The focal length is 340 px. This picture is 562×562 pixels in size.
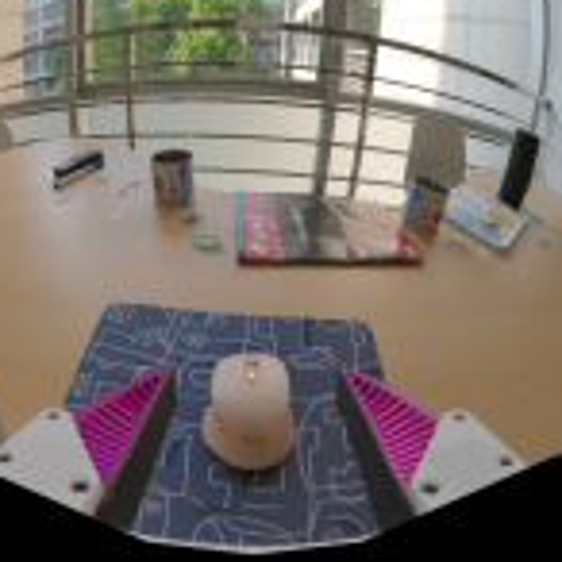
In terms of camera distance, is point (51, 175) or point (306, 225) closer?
point (306, 225)

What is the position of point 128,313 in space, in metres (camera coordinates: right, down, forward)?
(-0.169, 0.039, 0.350)

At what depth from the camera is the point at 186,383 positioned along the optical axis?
294mm

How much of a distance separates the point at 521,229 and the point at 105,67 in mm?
2091

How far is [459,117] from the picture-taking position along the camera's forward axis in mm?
1738

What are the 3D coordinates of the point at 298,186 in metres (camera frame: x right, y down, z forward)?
(0.109, -0.562, 1.966)

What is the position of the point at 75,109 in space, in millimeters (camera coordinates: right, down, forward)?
(-1240, -1019, 1562)

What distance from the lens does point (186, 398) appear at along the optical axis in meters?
0.28

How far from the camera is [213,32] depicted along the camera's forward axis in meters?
1.39

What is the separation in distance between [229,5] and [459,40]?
1.84 meters

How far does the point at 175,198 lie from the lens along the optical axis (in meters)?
0.53

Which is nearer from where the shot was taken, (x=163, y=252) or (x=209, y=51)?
(x=163, y=252)

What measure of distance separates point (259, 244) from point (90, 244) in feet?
0.83

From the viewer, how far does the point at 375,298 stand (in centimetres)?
41.6

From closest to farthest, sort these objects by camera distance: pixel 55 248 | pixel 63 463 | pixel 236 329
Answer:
pixel 63 463, pixel 236 329, pixel 55 248

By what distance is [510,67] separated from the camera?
168.9 centimetres

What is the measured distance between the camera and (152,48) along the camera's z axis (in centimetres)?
139.5

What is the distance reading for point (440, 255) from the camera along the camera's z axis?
20.06 inches

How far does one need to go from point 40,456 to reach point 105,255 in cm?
40.8

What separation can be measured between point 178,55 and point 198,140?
0.51 metres

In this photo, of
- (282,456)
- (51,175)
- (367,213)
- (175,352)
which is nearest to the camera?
(282,456)

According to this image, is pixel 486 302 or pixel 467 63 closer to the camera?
pixel 486 302

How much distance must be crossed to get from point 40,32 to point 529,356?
102.96 inches
